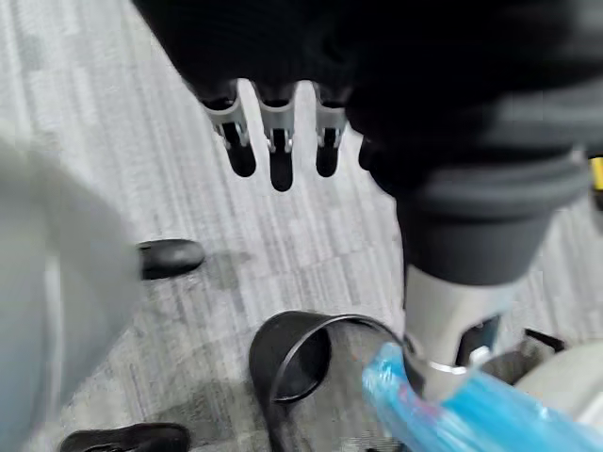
Tell me which of the surface at (x=366, y=225) and the surface at (x=434, y=272) sits nearer to the lens.
The surface at (x=434, y=272).
What's the distance from my viewpoint to the surface at (x=414, y=333) (inches)?
3.3 inches.
What's the camera depth reading for the surface at (x=182, y=146) (inches)?
21.7 inches.
The surface at (x=178, y=78): more than 50 inches from the lens or not? Return a boolean.
False
Distance from camera: which is greater, the surface at (x=280, y=187) or the surface at (x=27, y=111)?
The surface at (x=27, y=111).
